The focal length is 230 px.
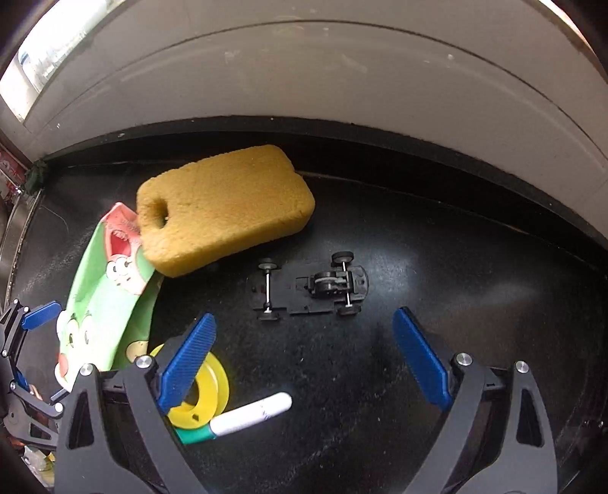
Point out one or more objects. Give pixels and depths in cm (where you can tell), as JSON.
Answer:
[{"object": "small black toy car chassis", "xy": [315, 286], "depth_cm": 13.4}, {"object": "pale wall", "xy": [342, 76], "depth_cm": 10.9}, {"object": "green-and-white marker", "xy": [247, 415], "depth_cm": 10.7}, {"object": "yellow ring", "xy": [206, 396]}]

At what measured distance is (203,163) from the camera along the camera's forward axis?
0.13 m

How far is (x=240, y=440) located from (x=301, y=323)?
0.305 feet

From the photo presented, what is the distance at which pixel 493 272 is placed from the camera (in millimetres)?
137

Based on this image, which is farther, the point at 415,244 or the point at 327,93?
the point at 415,244

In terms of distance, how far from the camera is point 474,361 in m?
0.06

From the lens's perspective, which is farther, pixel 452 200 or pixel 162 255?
pixel 452 200

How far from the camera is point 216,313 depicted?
0.14 m

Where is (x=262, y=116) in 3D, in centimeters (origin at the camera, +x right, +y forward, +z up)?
(-3.2, 15.2, 9.9)

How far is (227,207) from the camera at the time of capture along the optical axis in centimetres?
11.9

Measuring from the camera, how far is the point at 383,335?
0.429 feet

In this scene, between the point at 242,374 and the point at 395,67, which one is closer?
the point at 395,67

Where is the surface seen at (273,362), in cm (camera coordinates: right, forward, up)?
(-2.0, 12.9, -7.0)

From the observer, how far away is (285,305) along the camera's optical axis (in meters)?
0.14

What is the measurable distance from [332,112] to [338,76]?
3.0cm

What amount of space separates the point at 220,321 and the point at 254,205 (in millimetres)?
79

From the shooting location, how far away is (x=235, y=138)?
0.526ft

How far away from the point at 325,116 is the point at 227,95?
0.247 ft
